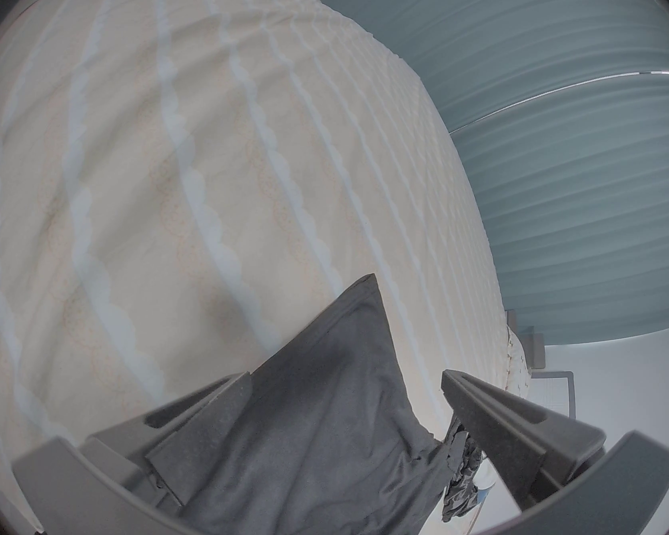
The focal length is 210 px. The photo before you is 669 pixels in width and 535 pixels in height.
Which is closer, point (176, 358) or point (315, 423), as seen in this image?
point (176, 358)

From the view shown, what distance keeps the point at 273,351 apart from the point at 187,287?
71mm

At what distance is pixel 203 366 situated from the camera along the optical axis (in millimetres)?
106

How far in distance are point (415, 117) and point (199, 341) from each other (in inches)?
26.69

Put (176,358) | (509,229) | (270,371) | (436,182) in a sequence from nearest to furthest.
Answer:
(176,358), (270,371), (436,182), (509,229)

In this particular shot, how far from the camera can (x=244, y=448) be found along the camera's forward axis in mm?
104

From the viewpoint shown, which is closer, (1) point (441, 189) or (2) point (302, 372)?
(2) point (302, 372)

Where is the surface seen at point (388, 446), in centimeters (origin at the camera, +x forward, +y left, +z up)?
(18.5, -6.0, -20.5)

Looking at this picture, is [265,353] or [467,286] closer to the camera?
[265,353]

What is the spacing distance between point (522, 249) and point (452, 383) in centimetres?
152.1

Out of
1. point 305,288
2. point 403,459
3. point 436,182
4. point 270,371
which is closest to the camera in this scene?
point 270,371

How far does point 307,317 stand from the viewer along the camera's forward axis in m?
0.162

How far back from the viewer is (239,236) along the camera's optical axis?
138 millimetres

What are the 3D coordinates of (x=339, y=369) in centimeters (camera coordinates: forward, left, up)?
(16.5, -0.3, -8.7)

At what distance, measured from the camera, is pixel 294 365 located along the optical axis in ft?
0.467

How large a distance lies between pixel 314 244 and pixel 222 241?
76mm

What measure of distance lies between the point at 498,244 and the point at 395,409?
1426 millimetres

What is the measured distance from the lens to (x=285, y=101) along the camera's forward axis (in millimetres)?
182

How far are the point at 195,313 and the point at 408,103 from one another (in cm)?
68.4

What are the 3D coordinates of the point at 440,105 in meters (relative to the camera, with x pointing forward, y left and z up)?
(0.991, -0.639, 1.007)

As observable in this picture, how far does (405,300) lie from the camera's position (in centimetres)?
25.9

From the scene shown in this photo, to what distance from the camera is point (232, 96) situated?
0.142 meters

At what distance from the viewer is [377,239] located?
0.788 feet
